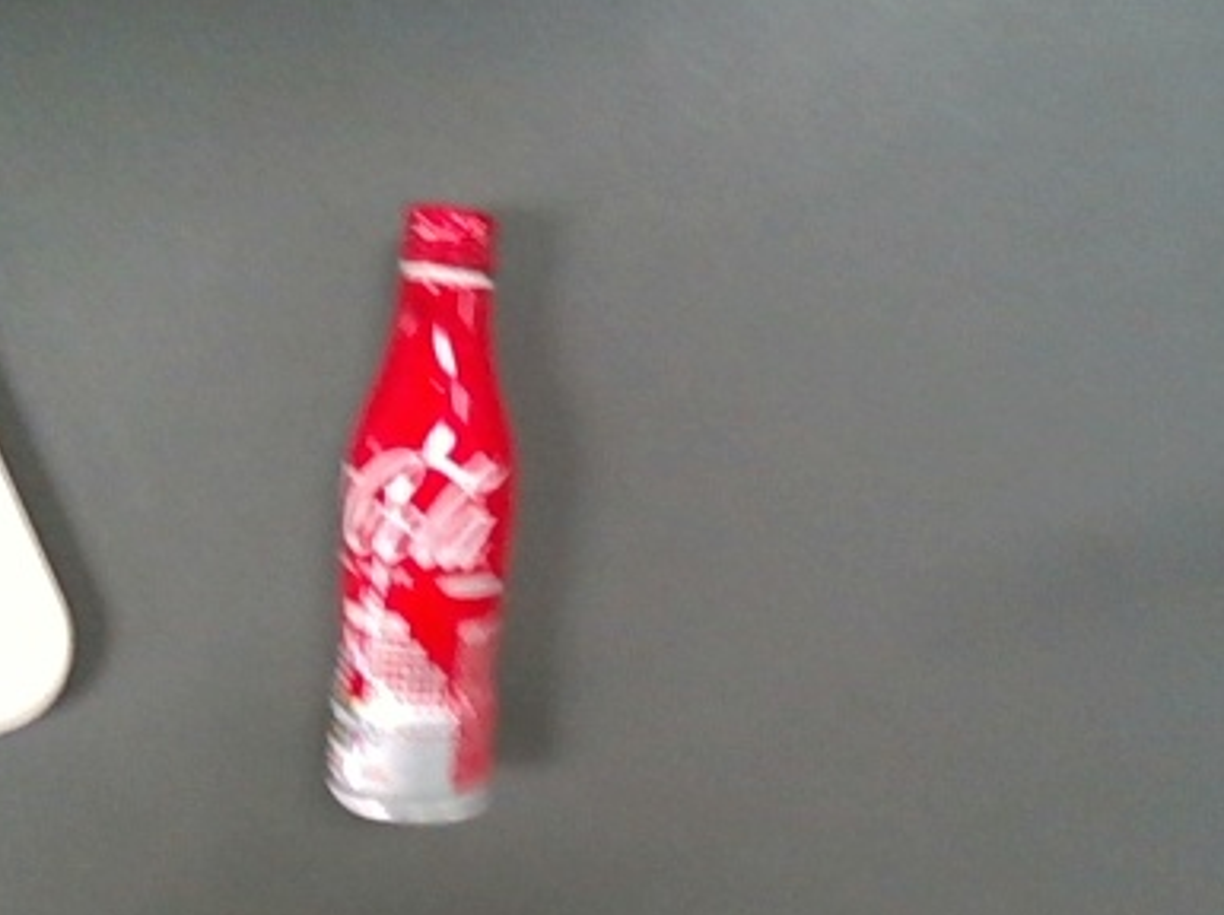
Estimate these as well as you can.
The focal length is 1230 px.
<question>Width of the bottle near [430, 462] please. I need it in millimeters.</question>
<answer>Roughly 49 mm.</answer>
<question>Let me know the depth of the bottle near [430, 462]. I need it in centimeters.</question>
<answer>35.2 cm from the camera.</answer>
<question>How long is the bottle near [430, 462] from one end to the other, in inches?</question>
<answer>Roughly 7.3 in.</answer>
